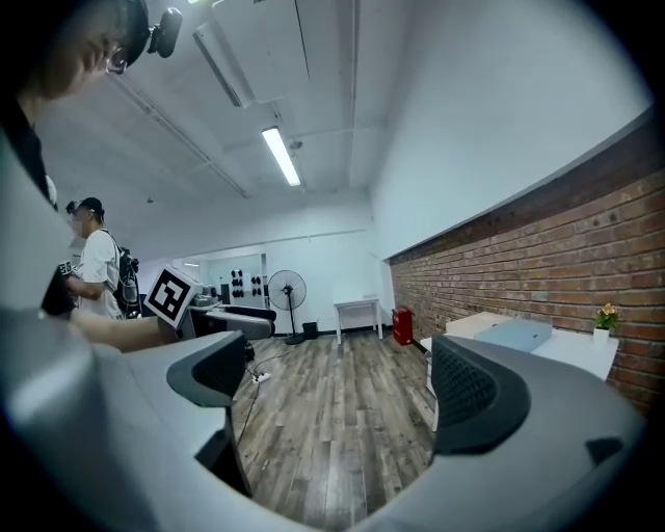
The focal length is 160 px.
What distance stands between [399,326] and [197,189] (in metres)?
5.085

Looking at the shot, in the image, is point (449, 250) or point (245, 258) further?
point (245, 258)

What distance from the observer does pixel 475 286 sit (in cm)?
94.8

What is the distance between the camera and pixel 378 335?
2.725 metres

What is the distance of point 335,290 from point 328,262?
23.29 inches

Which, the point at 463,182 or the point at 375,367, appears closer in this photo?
the point at 463,182

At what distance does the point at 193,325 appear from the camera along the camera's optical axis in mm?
155

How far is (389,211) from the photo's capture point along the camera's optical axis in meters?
2.300

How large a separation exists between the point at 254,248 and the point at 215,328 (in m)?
3.711

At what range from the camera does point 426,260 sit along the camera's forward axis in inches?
65.65

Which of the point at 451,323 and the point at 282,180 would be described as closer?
the point at 451,323

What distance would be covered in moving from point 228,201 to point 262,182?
1.319m

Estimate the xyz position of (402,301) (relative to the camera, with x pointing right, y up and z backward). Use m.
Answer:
(1.185, -0.706, -2.534)

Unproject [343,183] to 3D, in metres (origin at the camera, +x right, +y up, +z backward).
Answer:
(0.214, 1.699, -3.246)

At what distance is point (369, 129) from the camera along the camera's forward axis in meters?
1.719

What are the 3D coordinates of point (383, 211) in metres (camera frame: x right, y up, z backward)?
(0.856, 0.842, -2.552)

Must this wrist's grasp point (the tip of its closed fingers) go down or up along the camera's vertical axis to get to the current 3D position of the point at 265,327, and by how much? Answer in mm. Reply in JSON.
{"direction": "down", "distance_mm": 30}

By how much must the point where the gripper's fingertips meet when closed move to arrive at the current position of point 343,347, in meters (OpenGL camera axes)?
(0.169, -1.388, -2.310)

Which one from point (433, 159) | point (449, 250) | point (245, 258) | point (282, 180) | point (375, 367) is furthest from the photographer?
point (245, 258)

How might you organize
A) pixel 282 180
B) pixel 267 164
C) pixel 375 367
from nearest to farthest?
1. pixel 375 367
2. pixel 267 164
3. pixel 282 180

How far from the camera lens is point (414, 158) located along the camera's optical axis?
1.301m

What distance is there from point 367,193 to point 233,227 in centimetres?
329.5

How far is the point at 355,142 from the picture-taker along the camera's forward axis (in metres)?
2.041

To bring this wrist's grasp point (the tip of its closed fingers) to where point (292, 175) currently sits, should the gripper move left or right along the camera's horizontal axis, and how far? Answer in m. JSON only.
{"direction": "left", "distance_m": 0.655}

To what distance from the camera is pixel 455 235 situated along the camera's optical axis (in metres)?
1.132

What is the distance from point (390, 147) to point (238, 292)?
4143 mm

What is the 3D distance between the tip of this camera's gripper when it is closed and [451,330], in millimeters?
988
